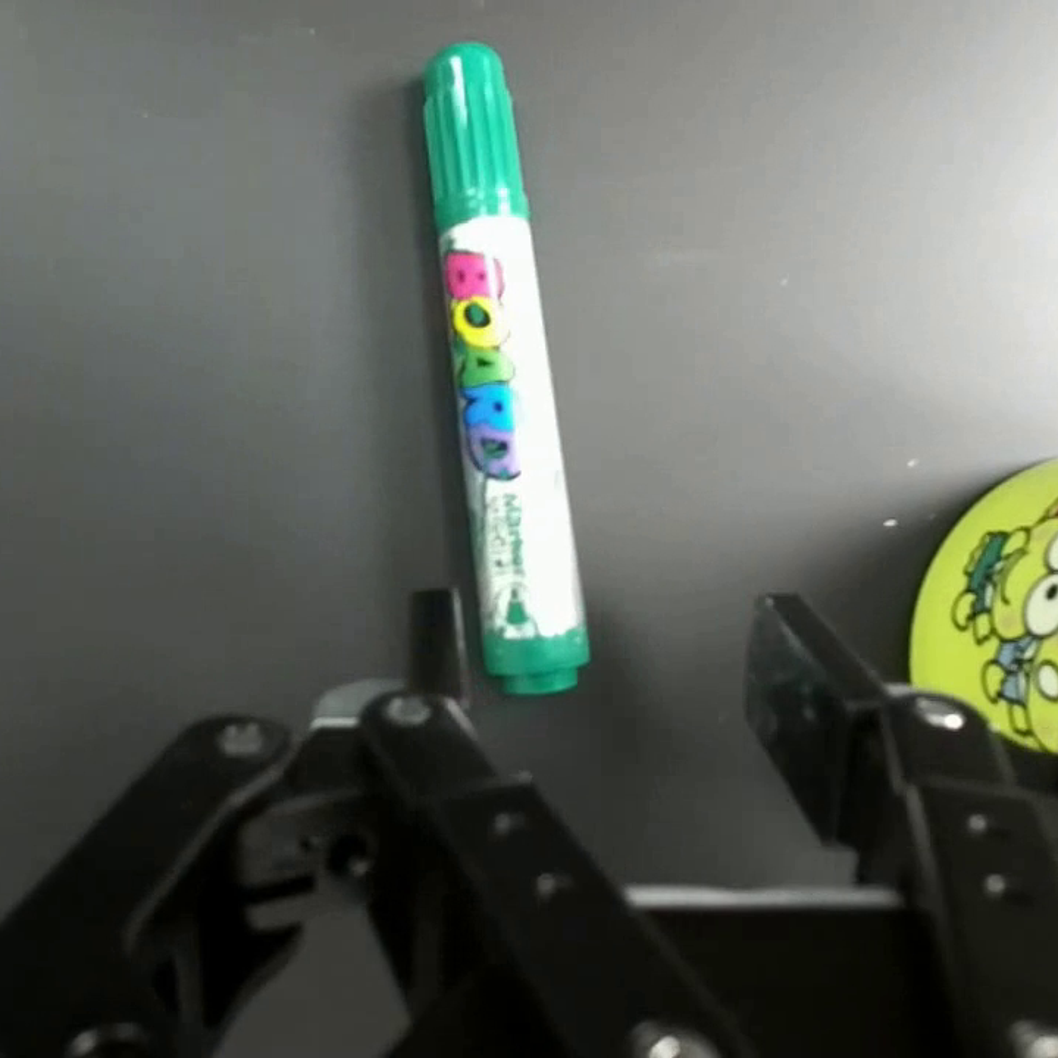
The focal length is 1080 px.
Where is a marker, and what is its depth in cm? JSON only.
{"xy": [507, 384], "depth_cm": 19.4}
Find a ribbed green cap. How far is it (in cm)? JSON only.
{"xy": [472, 131], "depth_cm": 19.6}
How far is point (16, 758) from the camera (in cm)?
20.3
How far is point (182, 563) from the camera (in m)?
0.206
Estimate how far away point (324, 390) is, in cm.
20.8
